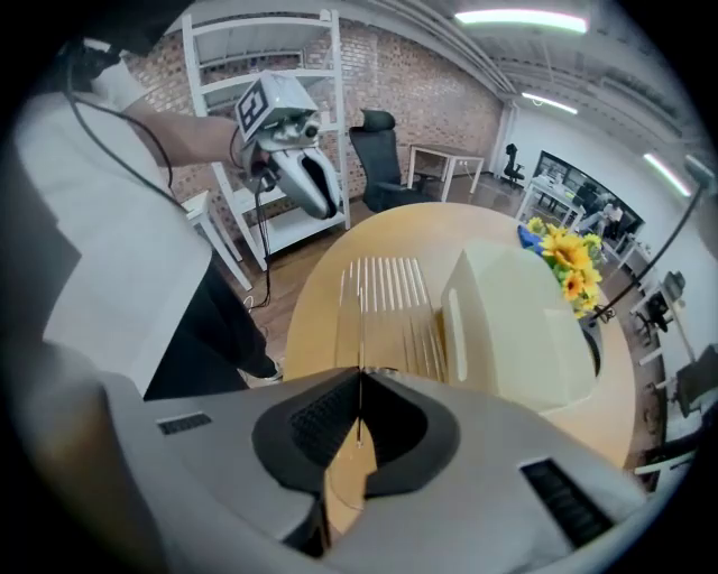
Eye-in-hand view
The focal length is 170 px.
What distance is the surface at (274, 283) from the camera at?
The camera sees the surface at (274, 283) at a depth of 1.29 meters.
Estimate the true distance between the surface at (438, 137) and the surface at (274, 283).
A straight line from the surface at (438, 137) to the surface at (274, 283) would be 3.35 meters long.
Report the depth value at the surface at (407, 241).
The distance from the camera to the surface at (407, 241) is 0.39 meters.
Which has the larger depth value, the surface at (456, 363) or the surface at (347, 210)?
Depth comparison of the surface at (456, 363) and the surface at (347, 210): the farther is the surface at (347, 210).
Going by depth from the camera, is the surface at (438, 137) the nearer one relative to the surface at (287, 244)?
No
